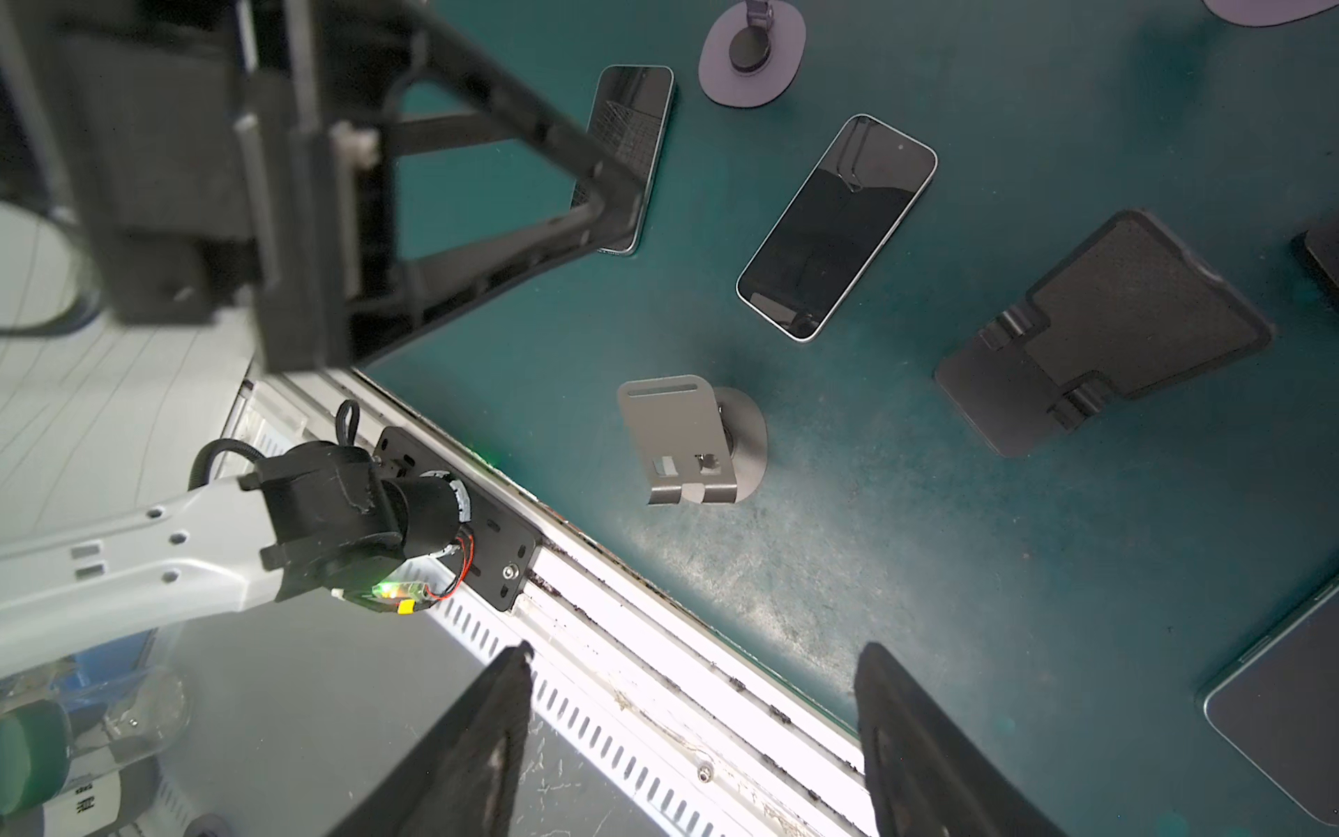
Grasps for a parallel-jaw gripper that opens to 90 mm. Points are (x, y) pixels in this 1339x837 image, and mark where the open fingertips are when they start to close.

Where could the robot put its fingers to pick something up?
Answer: [[614, 431], [749, 428]]

